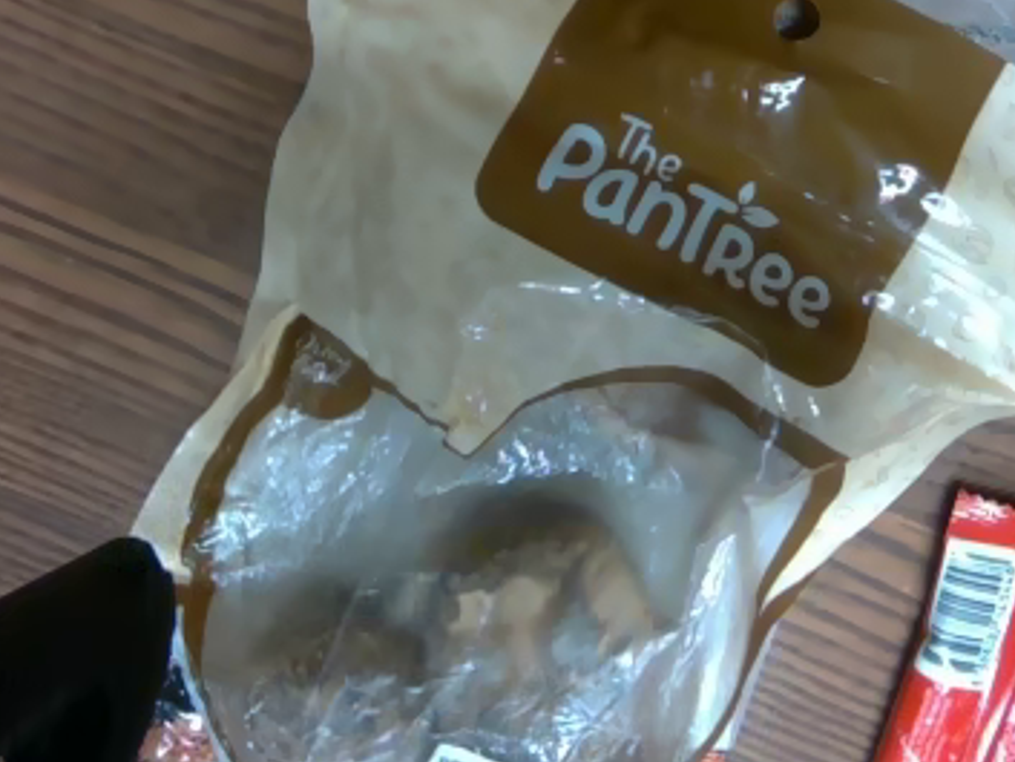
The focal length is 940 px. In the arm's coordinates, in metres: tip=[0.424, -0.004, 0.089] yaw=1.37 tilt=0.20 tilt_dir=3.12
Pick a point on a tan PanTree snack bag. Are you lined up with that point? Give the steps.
Tan PanTree snack bag: pixel (703, 237)
Spot straight below the gripper: (655, 362)
Gap right in the image ≈ 0.008 m
Gap up in the image ≈ 0.021 m
Image right, in the arm's axes = (cos(yaw), sin(yaw)) = (cos(1.37), sin(1.37)) = (0.199, 0.980)
Image up, in the arm's axes = (-sin(yaw), cos(yaw)) = (-0.980, 0.199)
Move = gap right * image right + gap up * image up = 0.008 * (0.199, 0.980) + 0.021 * (-0.980, 0.199) = (-0.019, 0.012) m
New position = tip + move = (0.424, -0.004) + (-0.019, 0.012) = (0.405, 0.008) m
Length of the move = sqrt((-0.019)^2 + 0.012^2) = 0.022 m
Lined up (within 0.02 m)? 0.022 >= 0.02, so no
